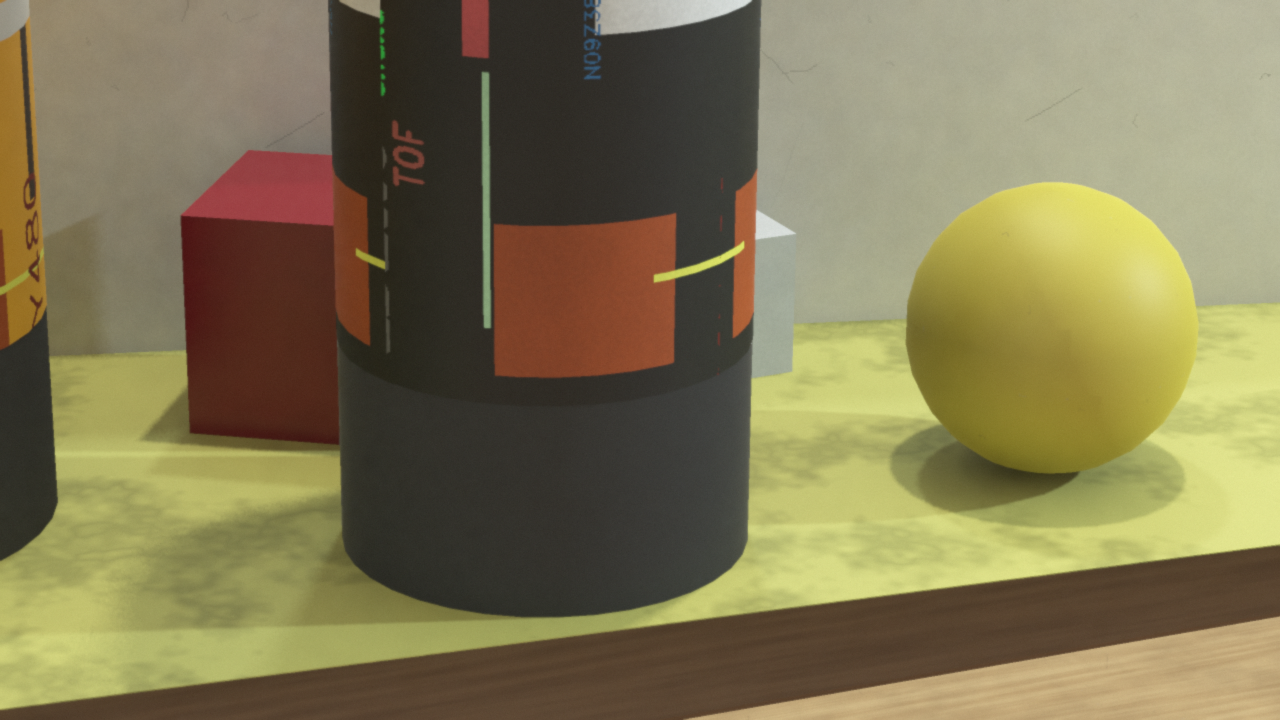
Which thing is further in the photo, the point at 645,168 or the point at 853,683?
the point at 853,683

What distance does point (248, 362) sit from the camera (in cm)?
62.3

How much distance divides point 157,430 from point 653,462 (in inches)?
5.18

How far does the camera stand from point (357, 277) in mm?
548

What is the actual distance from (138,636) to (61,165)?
15.0 cm

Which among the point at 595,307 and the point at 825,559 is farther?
the point at 825,559

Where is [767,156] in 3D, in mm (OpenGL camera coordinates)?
(28, 44, -681)

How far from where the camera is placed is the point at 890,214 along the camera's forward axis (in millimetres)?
691

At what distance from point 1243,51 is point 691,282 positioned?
0.203m

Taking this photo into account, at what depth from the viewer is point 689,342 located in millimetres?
543

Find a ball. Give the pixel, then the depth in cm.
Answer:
[1051,328], 58.2 cm

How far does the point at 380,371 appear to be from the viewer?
54.8cm

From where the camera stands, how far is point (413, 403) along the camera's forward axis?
0.544m

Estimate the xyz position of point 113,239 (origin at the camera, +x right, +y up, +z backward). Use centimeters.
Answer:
(-11.2, 2.6, -66.5)

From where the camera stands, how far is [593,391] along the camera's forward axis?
21.14 inches

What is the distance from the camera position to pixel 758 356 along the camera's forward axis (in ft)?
2.173

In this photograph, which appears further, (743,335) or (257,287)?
(257,287)

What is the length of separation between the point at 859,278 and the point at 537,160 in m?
0.186
